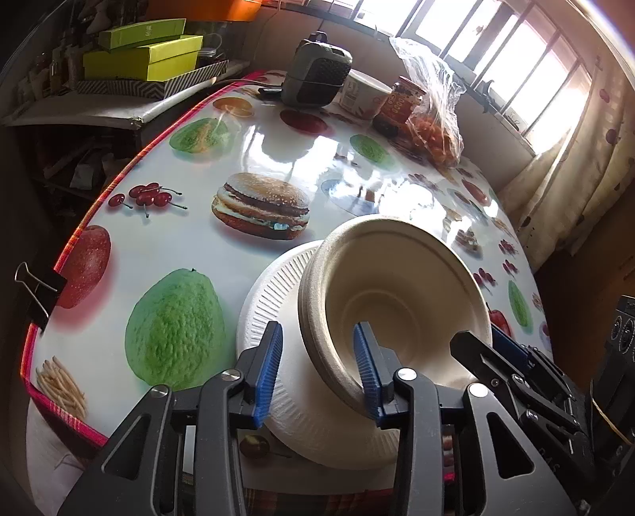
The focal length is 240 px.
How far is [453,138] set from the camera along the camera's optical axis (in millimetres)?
446

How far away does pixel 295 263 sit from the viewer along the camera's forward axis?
0.624 feet

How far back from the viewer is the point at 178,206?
19.1 cm

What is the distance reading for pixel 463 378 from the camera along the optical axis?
12.4cm

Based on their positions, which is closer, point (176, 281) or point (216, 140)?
point (176, 281)

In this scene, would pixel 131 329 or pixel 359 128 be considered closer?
pixel 131 329

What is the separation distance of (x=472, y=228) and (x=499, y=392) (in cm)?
36.6

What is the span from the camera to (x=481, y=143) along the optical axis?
605mm

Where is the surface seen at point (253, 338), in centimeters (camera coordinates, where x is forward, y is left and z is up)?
(13.8, 3.8, -4.3)

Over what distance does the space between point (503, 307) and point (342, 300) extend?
0.304m

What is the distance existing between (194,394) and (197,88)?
1.744ft

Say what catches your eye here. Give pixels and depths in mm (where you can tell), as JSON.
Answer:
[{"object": "binder clip", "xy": [36, 286]}, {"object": "white tub", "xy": [365, 95], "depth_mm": 407}, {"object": "small grey heater", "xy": [318, 72], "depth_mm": 307}, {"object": "table", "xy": [167, 234], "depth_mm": 175}, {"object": "jar", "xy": [405, 103], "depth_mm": 378}]

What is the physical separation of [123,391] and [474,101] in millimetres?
945

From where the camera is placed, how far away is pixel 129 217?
167 mm

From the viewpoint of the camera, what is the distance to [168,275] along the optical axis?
0.160m

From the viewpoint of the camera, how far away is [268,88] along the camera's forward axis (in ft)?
1.166

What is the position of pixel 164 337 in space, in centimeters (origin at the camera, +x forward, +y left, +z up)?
(13.8, 10.3, -4.8)

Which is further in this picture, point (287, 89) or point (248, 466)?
point (287, 89)
